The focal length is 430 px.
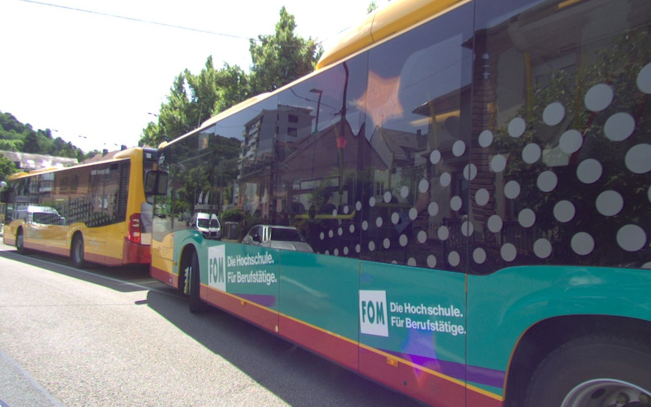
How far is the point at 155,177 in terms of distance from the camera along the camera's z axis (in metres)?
8.70

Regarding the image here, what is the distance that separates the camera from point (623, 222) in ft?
5.86

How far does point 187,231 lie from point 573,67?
5.99 meters

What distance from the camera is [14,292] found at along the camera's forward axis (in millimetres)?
7329

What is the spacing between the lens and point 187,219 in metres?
6.83

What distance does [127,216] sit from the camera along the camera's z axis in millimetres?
10034

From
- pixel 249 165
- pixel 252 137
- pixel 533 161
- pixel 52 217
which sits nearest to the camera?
pixel 533 161

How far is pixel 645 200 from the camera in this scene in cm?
175

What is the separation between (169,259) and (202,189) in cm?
163

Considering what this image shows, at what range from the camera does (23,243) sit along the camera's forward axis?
16.1 meters

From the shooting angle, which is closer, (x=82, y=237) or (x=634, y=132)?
(x=634, y=132)

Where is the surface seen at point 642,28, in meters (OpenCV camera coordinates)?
(1.28, -0.69, 1.68)

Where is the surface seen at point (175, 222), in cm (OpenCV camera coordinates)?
(-250, 30, 738)

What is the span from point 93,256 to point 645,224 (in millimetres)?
12729

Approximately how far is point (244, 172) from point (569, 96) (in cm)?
826

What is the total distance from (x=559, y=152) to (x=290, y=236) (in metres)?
2.61

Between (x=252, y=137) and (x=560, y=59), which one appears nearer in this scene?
(x=560, y=59)

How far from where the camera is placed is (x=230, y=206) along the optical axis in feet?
23.2

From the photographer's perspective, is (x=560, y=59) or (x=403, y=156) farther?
(x=403, y=156)

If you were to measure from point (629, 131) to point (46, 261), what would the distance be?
13.6m

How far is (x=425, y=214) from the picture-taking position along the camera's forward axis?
2751 millimetres

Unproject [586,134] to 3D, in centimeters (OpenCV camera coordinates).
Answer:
(126, -33, 201)

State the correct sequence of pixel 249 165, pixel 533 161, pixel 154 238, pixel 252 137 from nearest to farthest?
pixel 533 161 < pixel 252 137 < pixel 154 238 < pixel 249 165
